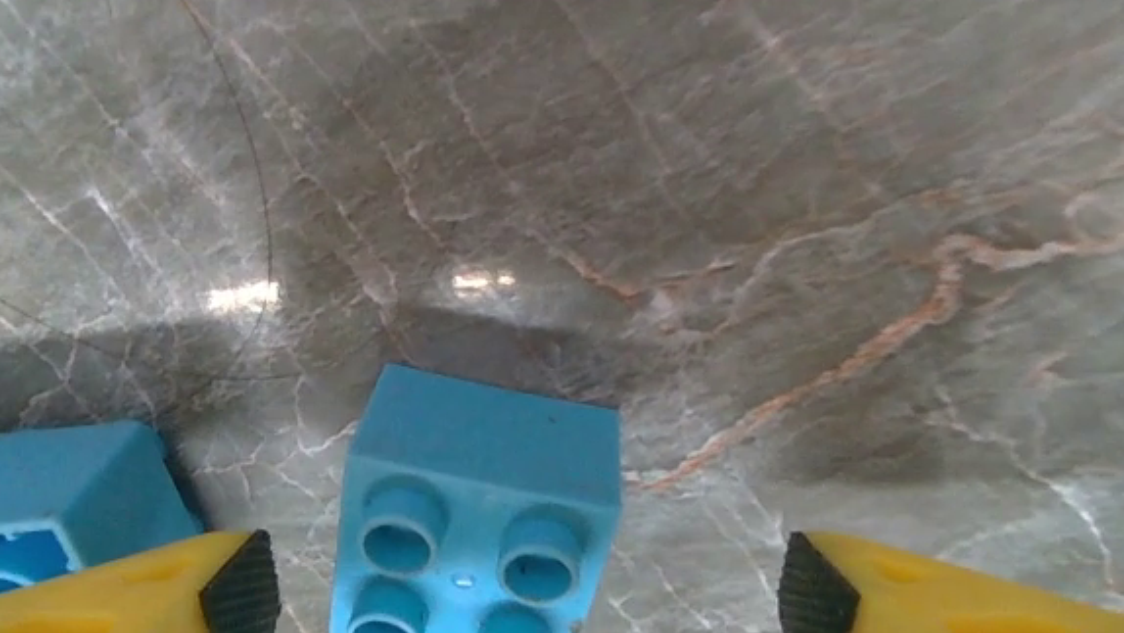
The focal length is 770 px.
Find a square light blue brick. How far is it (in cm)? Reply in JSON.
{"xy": [480, 549], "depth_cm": 9.1}
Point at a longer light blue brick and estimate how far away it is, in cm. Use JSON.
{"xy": [14, 516], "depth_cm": 8.9}
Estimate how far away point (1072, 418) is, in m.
0.096
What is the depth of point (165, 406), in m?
0.109
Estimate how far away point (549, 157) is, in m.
0.087
